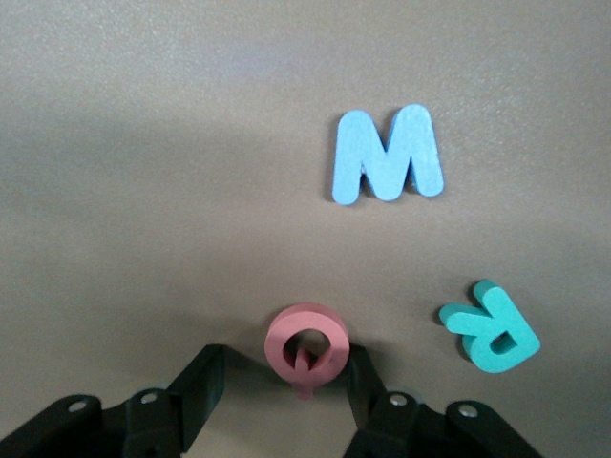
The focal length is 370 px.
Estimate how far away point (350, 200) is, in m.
0.129
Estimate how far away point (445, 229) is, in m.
0.138
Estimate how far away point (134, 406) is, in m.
0.108
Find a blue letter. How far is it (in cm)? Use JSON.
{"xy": [410, 152], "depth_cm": 12.5}
